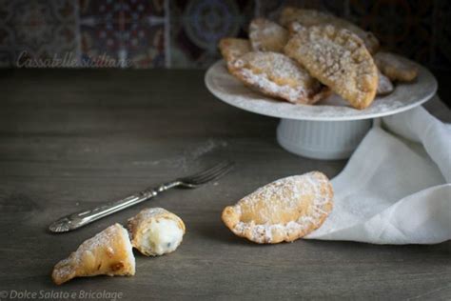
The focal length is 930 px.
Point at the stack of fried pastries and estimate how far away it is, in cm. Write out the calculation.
Position in the image: (314, 60)
Endpoints: (219, 47), (417, 73)
Size in the image = sqrt((417 - 219)^2 + (73 - 47)^2) = 200 px
True size: about 21.6 cm
Depth = focal length * true size / size in the image = 930 * 21.6 / 200 = 100.4 cm
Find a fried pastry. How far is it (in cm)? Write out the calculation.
Position in the image: (282, 210)
Endpoints: (227, 227), (332, 192)
Size in the image = sqrt((332 - 227)^2 + (227 - 192)^2) = 111 px
True size: about 10.3 cm
Depth = focal length * true size / size in the image = 930 * 10.3 / 111 = 86.3 cm
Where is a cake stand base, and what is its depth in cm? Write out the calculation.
Position in the image: (322, 137)
Endpoints: (277, 138), (364, 135)
Size in the image = sqrt((364 - 277)^2 + (138 - 135)^2) = 87 px
True size: about 9.6 cm
Depth = focal length * true size / size in the image = 930 * 9.6 / 87 = 102.6 cm
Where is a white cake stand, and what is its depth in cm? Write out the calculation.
Position in the image: (323, 116)
Endpoints: (210, 91), (431, 97)
Size in the image = sqrt((431 - 210)^2 + (97 - 91)^2) = 221 px
True size: about 24.2 cm
Depth = focal length * true size / size in the image = 930 * 24.2 / 221 = 101.8 cm
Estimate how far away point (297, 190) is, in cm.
87.6
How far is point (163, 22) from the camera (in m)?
1.277
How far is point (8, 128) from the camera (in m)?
1.099
